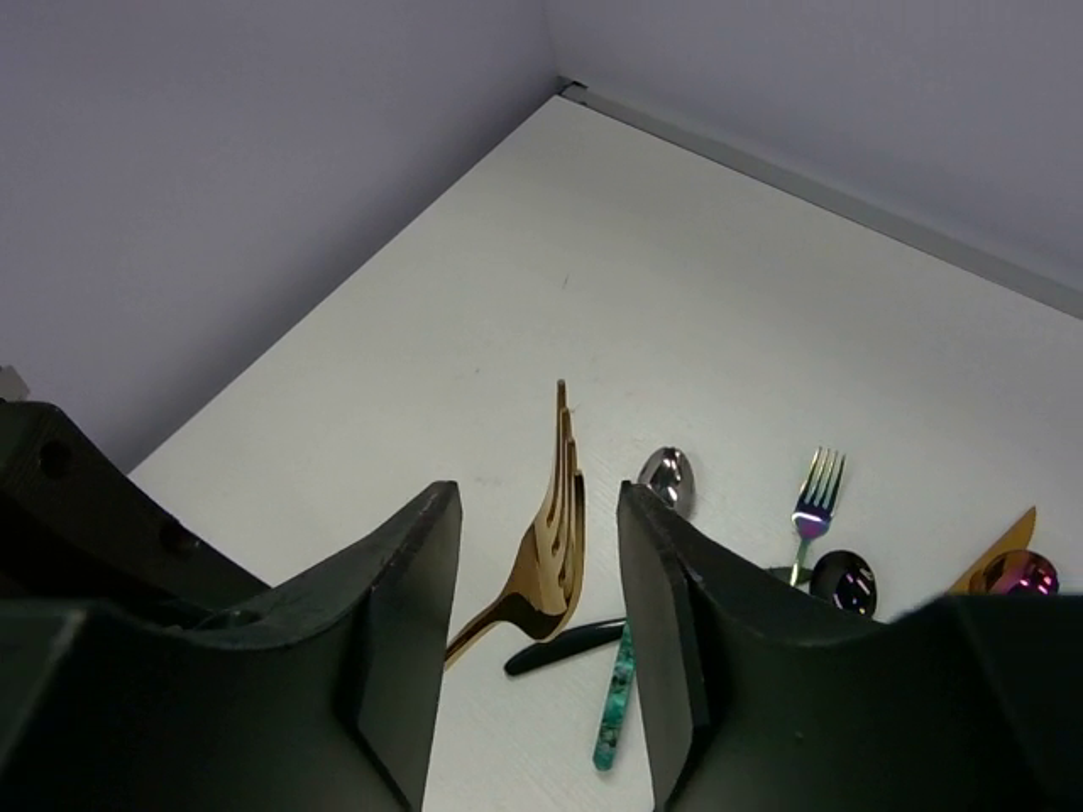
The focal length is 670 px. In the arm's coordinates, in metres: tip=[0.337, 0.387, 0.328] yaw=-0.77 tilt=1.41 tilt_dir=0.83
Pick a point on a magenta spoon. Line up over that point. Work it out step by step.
Magenta spoon: pixel (1024, 576)
Spot straight below the gripper: (653, 698)
Error right in the image ≈ 0.221 m
Error up in the image ≈ 0.055 m
Image right, in the arm's axes = (cos(yaw), sin(yaw)) = (cos(-0.77), sin(-0.77)) = (0.718, -0.696)
Image up, in the arm's axes = (-sin(yaw), cos(yaw)) = (0.696, 0.718)
Move = error right × image right + error up × image up = 0.221 × (0.718, -0.696) + 0.055 × (0.696, 0.718) = (0.197, -0.114) m
New position = tip + move = (0.337, 0.387) + (0.197, -0.114) = (0.534, 0.273) m
Length of the move = √(0.197² + (-0.114)²) = 0.228 m
Already lined up (within 0.02 m)? 0.228 ≥ 0.02, so no
